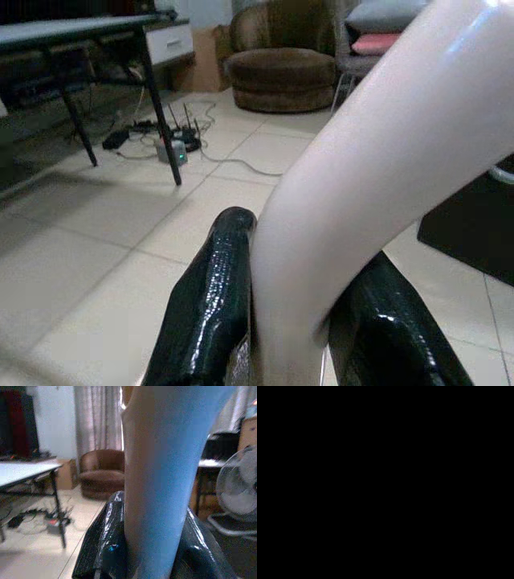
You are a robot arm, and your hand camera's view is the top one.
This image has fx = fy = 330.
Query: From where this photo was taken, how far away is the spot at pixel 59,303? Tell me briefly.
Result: About 89.4 centimetres from the camera.
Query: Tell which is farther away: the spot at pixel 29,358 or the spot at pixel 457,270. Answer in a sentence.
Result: The spot at pixel 457,270 lies farther out.
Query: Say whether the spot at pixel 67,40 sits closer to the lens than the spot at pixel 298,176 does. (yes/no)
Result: No.
